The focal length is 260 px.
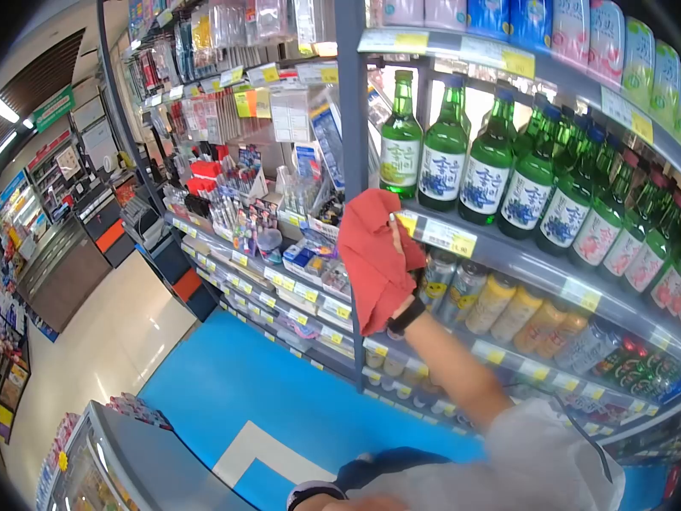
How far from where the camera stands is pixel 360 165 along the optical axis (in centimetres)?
37.7

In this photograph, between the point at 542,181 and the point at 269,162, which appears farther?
the point at 269,162

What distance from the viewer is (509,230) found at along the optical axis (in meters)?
0.35

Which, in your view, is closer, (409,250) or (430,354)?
(430,354)

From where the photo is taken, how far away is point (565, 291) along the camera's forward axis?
0.980 feet

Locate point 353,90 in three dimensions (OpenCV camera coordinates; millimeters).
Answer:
(15, -219, 296)

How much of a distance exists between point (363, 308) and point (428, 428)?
4.111 feet

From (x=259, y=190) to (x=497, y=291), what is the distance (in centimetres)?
83.9

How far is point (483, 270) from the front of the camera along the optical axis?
44.5cm

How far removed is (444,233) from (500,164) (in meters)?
0.14

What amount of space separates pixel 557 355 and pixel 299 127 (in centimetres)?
79.6

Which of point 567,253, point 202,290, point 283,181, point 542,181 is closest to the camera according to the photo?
point 542,181

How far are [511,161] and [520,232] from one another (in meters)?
0.12

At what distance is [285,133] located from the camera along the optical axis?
543mm

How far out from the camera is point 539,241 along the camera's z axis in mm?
323

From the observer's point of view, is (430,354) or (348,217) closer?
(430,354)

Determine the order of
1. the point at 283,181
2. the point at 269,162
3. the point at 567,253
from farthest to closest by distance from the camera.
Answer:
the point at 269,162, the point at 283,181, the point at 567,253

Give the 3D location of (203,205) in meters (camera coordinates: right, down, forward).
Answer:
(-0.528, -0.196, 0.902)

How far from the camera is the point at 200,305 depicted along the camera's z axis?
1.72 m

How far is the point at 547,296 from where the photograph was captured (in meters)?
0.38

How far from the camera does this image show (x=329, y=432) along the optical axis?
135.5 cm

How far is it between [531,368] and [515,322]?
0.16 metres

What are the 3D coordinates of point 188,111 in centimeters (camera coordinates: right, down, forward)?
(-52.9, -50.4, 69.7)
